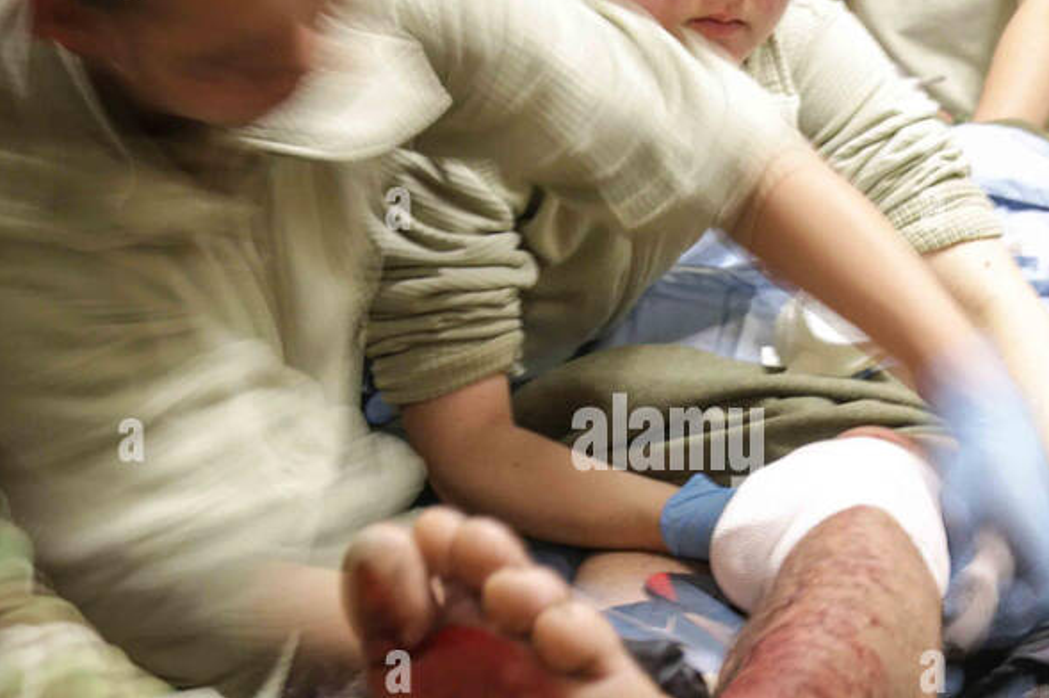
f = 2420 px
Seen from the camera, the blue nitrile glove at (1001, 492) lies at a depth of 1610 millimeters.
